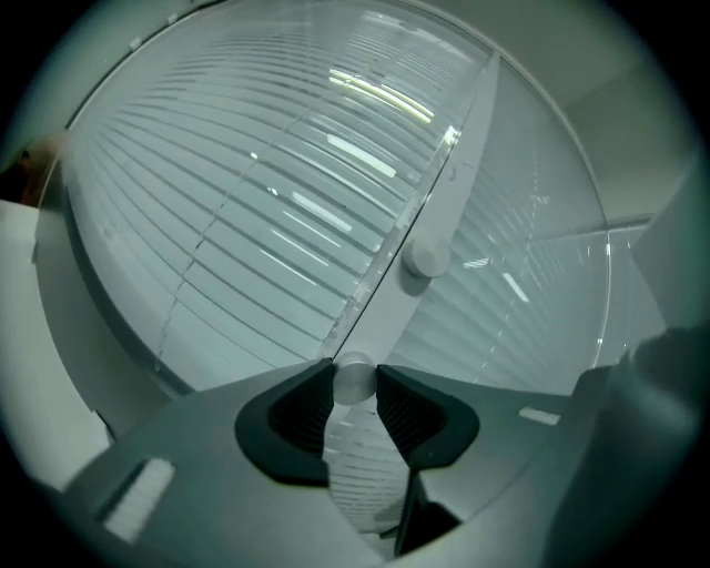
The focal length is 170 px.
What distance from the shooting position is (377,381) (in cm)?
9.7

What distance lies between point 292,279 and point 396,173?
0.127 metres

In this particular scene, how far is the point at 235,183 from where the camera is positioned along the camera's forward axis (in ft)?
0.359

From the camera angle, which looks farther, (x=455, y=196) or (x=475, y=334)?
(x=475, y=334)

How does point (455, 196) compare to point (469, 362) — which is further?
point (469, 362)

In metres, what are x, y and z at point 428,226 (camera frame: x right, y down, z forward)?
(0.055, -0.041, 0.117)

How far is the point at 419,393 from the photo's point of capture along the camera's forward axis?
0.199 feet

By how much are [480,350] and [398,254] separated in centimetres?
15.6

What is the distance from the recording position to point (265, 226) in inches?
4.64

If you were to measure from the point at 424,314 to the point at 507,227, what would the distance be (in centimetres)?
16.9

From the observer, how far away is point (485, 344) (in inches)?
6.28

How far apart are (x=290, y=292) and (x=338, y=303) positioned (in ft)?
0.126

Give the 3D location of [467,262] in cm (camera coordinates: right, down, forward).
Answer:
(11.1, -1.9, 14.8)

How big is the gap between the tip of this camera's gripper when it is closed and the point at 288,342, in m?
0.061

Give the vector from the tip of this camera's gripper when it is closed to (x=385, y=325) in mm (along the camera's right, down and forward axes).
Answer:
(13, -23, 2)

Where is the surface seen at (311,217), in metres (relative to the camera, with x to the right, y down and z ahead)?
(-0.035, -0.050, 0.125)

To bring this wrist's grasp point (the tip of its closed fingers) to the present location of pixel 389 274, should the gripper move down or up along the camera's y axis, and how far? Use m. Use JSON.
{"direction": "up", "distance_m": 0.058}

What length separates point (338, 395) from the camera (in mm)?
97

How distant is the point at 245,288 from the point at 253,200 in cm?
7.1

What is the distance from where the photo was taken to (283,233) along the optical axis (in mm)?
121

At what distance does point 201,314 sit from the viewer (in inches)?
4.10

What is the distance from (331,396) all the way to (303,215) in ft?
0.429

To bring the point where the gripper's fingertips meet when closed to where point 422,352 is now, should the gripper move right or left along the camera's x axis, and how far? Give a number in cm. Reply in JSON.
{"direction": "right", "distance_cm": 5.2}

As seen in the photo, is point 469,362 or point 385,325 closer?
point 385,325

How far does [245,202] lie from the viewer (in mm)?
113
